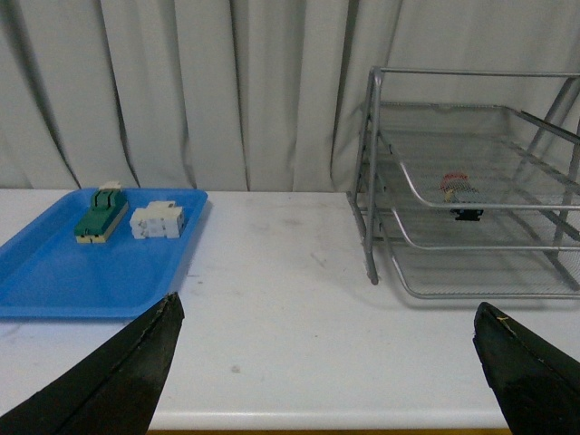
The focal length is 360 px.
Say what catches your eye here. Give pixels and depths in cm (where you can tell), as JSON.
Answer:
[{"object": "button", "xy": [459, 188]}, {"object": "rack", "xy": [371, 181], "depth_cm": 51.1}, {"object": "tray", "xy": [55, 271], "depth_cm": 51.9}]

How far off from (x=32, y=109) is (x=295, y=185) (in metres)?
0.491

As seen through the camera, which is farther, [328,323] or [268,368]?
[328,323]

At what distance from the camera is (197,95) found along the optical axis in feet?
2.040

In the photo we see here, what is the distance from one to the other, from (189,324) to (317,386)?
171mm

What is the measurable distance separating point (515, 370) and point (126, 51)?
2.189 feet

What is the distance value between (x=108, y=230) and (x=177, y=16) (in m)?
0.352

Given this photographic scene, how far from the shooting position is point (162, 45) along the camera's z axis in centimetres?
57.5

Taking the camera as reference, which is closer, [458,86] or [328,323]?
[328,323]

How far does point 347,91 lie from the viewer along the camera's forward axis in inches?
24.57

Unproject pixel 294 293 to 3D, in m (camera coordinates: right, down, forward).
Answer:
(0.007, 0.095, 0.488)

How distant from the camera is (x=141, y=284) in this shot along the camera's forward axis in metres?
0.499

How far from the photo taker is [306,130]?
662 millimetres

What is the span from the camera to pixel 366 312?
45.9cm

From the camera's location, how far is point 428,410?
34.8 cm

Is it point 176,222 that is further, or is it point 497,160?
point 497,160

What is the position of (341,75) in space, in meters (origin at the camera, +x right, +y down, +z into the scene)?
(0.089, -0.254, 0.624)

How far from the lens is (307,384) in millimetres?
370
